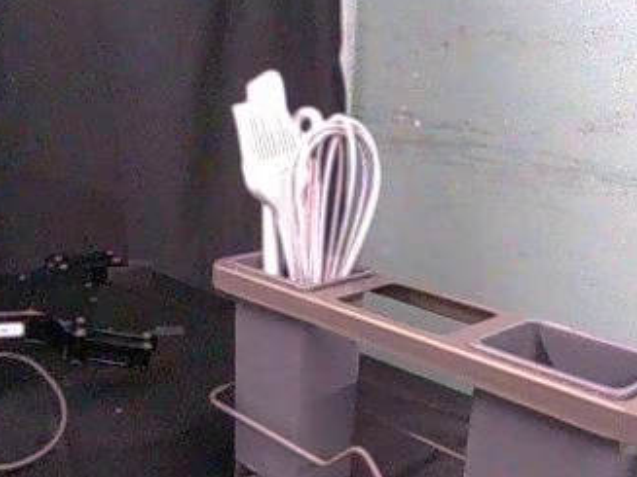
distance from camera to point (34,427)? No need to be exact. Along the camera's viewing axis, point (34,427) is 53 cm out.
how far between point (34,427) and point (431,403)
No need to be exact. Going straight from point (34,427) to point (431,403) covers 31 cm.
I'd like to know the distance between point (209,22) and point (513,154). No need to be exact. The estimated distance from point (513,154) to point (209,22) is 39 cm.
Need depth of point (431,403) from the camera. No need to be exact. Point (431,403) is at a depth of 61 cm.
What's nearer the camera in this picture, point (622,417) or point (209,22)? Looking at point (622,417) and point (209,22), what sits nearer the lens is point (622,417).
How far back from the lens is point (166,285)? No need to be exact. From the look of it, point (166,285) is 87 cm from the camera.
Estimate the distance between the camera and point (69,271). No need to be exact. From where the picture was taken, point (69,271) is about 50 cm away.
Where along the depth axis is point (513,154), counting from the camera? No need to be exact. The distance between the camera and point (513,154) comes out to 90 cm.
